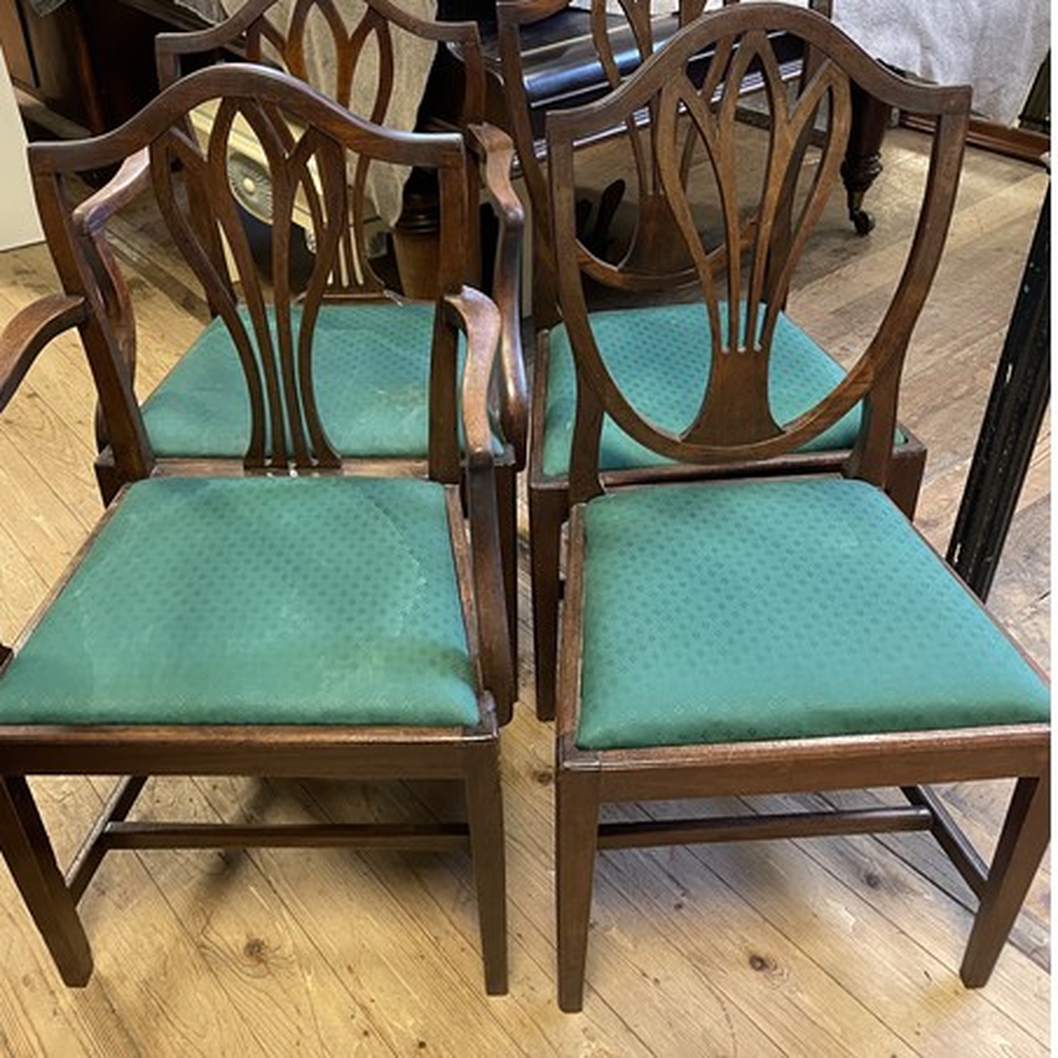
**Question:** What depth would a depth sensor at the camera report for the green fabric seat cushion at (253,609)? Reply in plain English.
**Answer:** The z-distance from the camera to the green fabric seat cushion at (253,609) is 1.71 m.

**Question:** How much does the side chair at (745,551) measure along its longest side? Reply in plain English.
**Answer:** The true length of the side chair at (745,551), not its pixel size, is 1.00 m.

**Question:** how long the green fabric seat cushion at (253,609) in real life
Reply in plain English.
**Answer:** Based on the photo, the length of the green fabric seat cushion at (253,609) is estimated at 0.43 m.

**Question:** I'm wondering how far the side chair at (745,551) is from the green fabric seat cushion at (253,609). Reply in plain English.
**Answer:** A straight line from the green fabric seat cushion at (253,609) to the side chair at (745,551) would be 0.50 m long.

